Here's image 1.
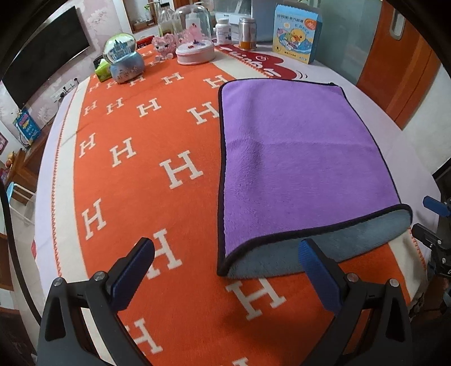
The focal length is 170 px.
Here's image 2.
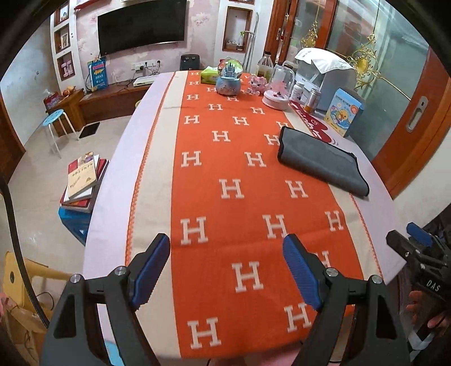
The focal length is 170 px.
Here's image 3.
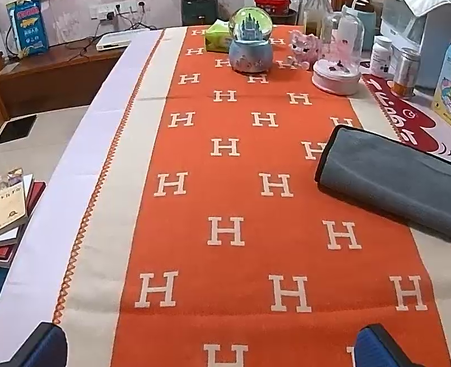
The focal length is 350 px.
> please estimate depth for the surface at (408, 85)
It's 694 millimetres away.
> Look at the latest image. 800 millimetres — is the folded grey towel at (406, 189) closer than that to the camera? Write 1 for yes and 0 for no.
1
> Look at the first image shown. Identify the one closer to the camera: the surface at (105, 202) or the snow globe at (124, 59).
The surface at (105, 202).
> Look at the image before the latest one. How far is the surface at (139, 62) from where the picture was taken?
That's 1556 millimetres.
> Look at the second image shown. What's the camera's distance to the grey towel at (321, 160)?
Its depth is about 425 millimetres.
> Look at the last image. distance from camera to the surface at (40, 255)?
Around 412 millimetres.
